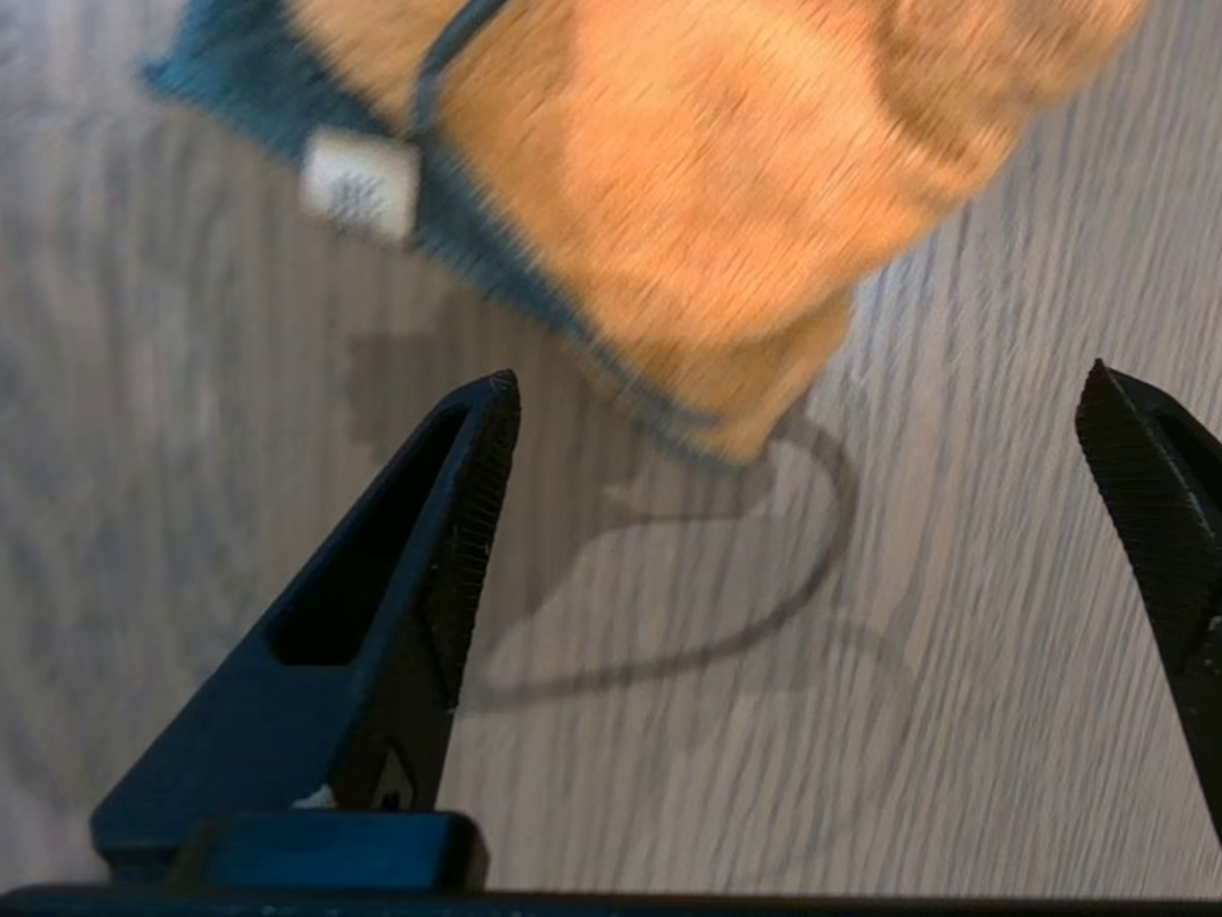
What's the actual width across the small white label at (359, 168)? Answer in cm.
2.4 cm, roughly.
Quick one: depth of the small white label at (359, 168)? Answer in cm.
Somewhere near 18.7 cm.
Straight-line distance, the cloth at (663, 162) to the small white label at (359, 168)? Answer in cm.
Approximately 7.1 cm.
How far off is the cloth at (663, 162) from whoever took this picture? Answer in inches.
It's roughly 6.5 in from the lens.
